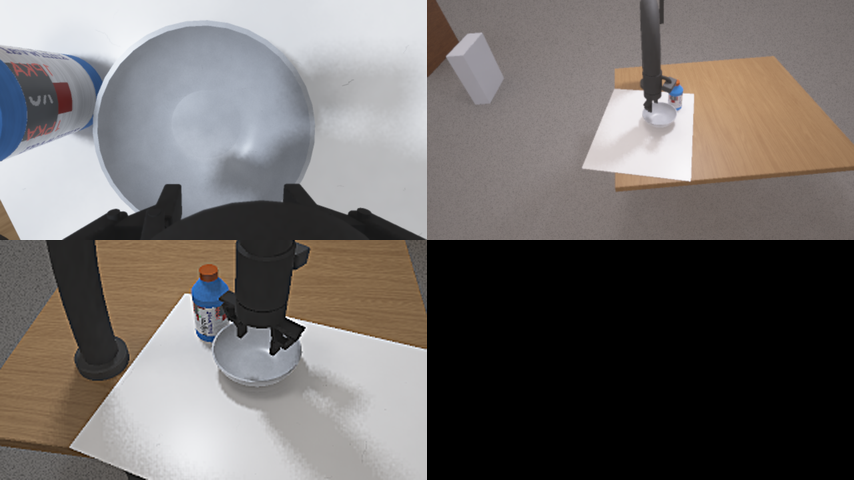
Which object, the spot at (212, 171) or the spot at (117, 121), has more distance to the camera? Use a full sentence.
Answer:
Looking at the spot at (212, 171) and the spot at (117, 121), the one further back is the spot at (212, 171).
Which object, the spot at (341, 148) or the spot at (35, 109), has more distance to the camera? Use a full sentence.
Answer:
Looking at the spot at (341, 148) and the spot at (35, 109), the one further back is the spot at (341, 148).
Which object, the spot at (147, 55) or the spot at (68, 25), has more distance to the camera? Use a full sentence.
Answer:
Looking at the spot at (147, 55) and the spot at (68, 25), the one further back is the spot at (68, 25).
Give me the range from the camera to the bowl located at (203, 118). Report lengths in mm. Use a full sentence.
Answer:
The photo places the bowl located at (203, 118) at a depth of 183 mm.
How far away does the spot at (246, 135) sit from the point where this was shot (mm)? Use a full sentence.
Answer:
The spot at (246, 135) lies at roughly 184 mm from the camera.
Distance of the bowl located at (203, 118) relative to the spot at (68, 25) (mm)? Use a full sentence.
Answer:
The direct distance between the spot at (68, 25) and the bowl located at (203, 118) works out to 126 mm.
